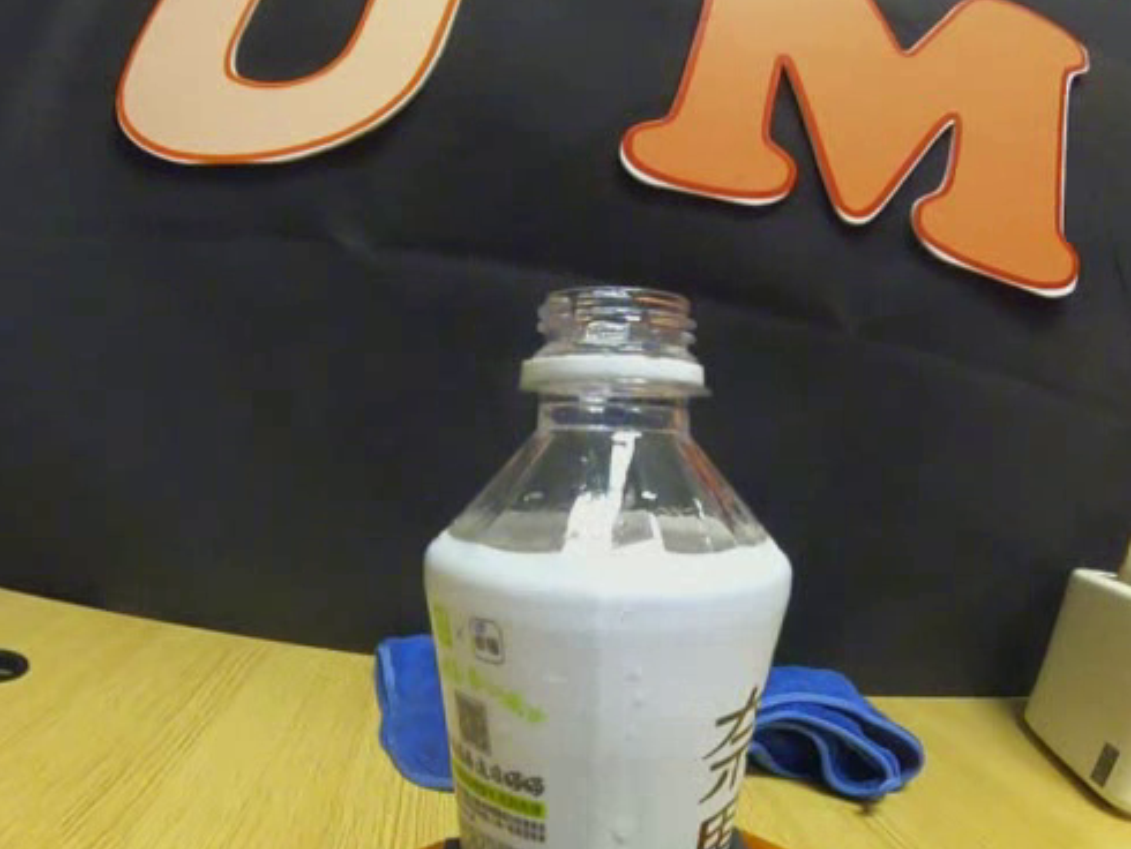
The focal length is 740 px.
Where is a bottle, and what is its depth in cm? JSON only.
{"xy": [601, 573], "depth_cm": 8.7}
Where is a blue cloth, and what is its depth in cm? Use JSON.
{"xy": [827, 741], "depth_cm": 37.5}
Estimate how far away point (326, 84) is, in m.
0.365
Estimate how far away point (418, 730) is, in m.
0.359
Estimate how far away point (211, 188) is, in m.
0.374
